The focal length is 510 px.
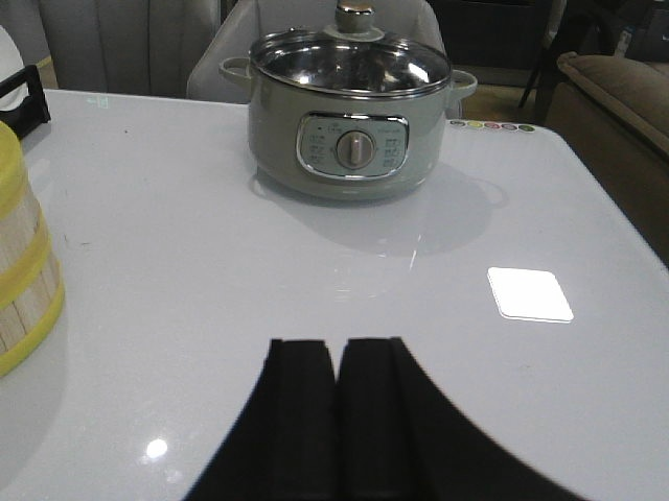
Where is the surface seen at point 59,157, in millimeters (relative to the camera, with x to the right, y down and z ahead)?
(-343, -103, 655)

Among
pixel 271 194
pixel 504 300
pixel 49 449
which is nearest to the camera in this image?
pixel 49 449

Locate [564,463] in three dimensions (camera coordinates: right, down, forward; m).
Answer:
(0.161, 0.156, 0.358)

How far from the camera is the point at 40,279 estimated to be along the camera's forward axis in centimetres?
40.3

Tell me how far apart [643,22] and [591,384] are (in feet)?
5.07

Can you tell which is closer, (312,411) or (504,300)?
(312,411)

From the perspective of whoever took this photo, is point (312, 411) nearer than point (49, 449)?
Yes

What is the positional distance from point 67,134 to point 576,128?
4.329 ft

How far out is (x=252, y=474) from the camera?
75 mm

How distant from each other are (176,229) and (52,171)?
7.88 inches

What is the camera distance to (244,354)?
0.41 m

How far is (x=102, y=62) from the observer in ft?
4.78

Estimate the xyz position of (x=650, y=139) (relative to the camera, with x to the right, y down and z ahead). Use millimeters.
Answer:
(712, -221, 1158)

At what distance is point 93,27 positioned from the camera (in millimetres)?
1397

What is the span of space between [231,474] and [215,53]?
3.016 feet

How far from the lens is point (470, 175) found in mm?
697

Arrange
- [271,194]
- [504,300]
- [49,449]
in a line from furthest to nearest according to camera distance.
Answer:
[271,194], [504,300], [49,449]

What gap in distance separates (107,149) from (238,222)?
0.24 meters

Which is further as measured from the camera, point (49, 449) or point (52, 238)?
point (52, 238)

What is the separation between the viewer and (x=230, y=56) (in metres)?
0.91

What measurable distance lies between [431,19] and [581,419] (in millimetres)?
740

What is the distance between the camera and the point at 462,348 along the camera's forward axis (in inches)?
17.02

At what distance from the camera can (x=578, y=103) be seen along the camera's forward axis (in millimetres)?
1474
